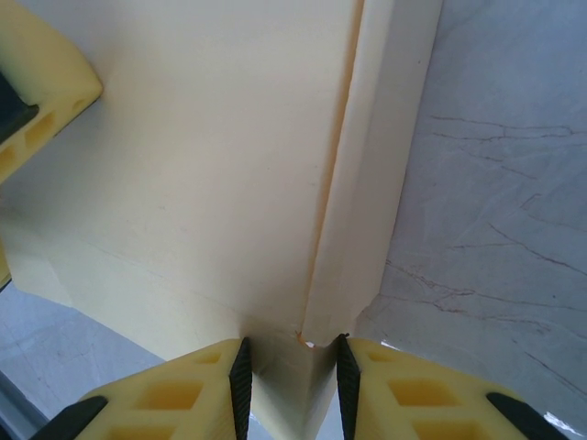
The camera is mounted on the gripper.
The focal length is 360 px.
Input: What's the z-distance of the spot at (392, 357) from the camera?
Output: 0.076 m
Input: Taking depth into account, what's the distance between the spot at (460, 34) and the spot at (392, 357)?
Output: 0.080 m
Input: What is the distance between the spot at (299, 116) and the spot at (505, 346), measured point to point?
Output: 0.078 m
Input: Estimate the true distance between the spot at (106, 110) and the spot at (102, 107).
Output: 0.002 m
Input: Can you tell how far the spot at (505, 346) is from the camera?
Output: 0.092 m
Input: How much distance separates the camera from the spot at (484, 192)?
Output: 0.091 m
